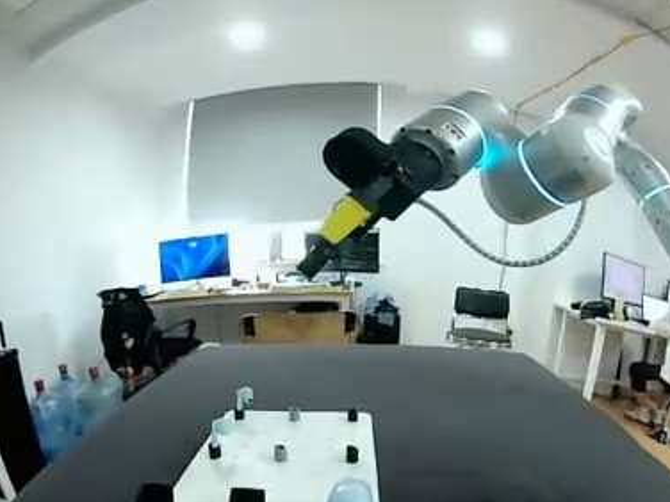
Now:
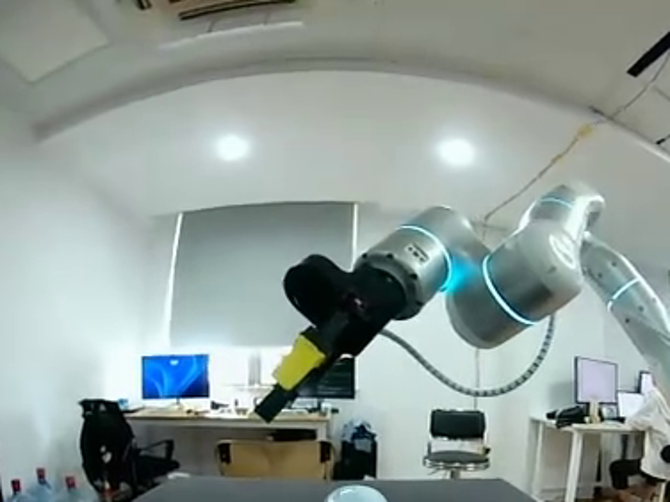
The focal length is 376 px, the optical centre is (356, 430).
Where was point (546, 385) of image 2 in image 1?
[573, 275]
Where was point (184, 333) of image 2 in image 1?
[201, 217]
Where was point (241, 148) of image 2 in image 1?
[257, 37]
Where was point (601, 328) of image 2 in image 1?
[632, 228]
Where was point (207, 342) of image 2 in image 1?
[226, 223]
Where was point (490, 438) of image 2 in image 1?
[514, 320]
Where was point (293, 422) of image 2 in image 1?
[316, 295]
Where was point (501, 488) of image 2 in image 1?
[526, 362]
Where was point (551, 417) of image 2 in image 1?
[575, 307]
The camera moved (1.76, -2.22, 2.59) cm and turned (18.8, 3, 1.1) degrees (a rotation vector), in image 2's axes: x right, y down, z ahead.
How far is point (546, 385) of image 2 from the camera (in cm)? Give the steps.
In image 1: (573, 275)
Lens distortion: too large to triangulate
Depth by eye ≈ 265.4 cm
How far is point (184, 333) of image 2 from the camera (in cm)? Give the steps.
In image 1: (201, 217)
Lens distortion: too large to triangulate
Depth by eye ≈ 281.7 cm
